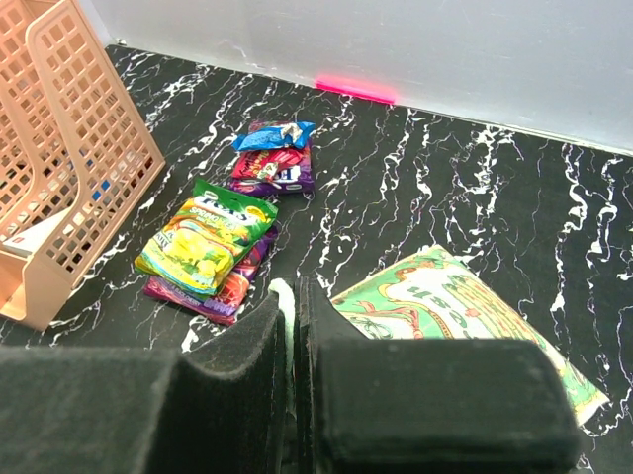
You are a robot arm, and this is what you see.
What's the range from the camera to pixel <465, 258>? -> 526 millimetres
Work out how far pixel <278, 262> is from the camera's viewpoint. -> 543 millimetres
Depth reading at pixel <76, 328>? -> 510 millimetres
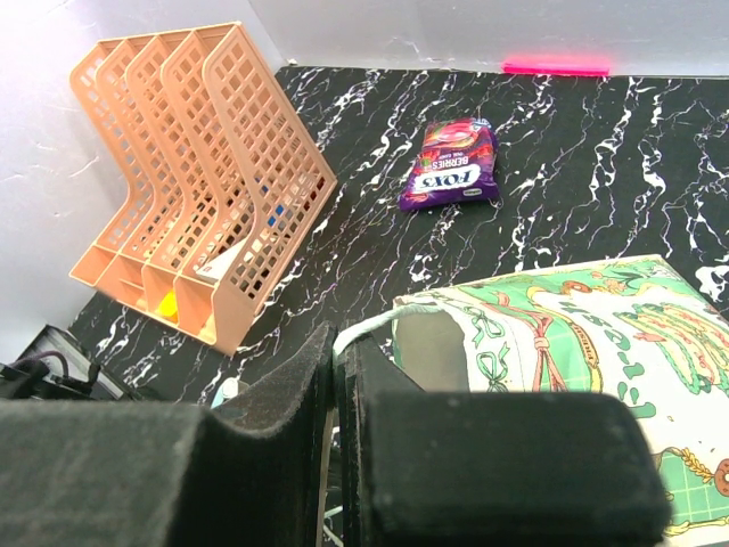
What's the range from the camera to pixel <171, 254>? -> 699 millimetres
Work out how far pixel <191, 364> is from the camera's viewpoint. -> 636 millimetres
Depth reading at pixel <568, 300>? -> 274 millimetres
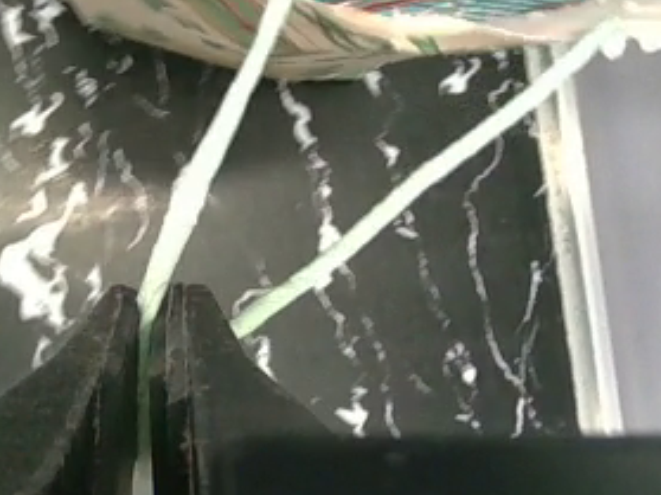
What's the range from the camera to pixel <626, 481>? -> 36 millimetres
Work out how far pixel <200, 119> is from the camera's viewpoint. -> 385 millimetres
Depth reading at pixel <527, 278>? -> 441 millimetres
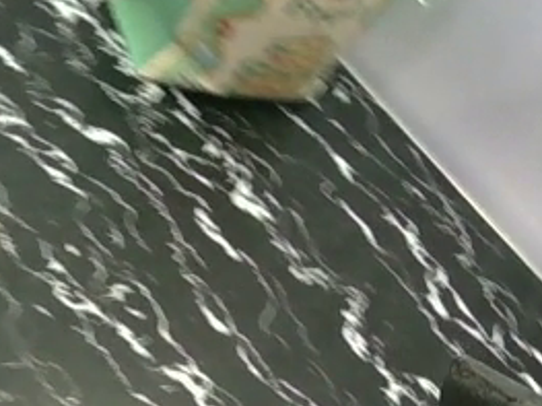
What's the range from the camera to pixel <384, 386>? -> 652 millimetres
Work out how far pixel <365, 44> is from the camera's viewpoint. -> 923 millimetres
Depth reading at pixel <452, 54>? -> 857 millimetres
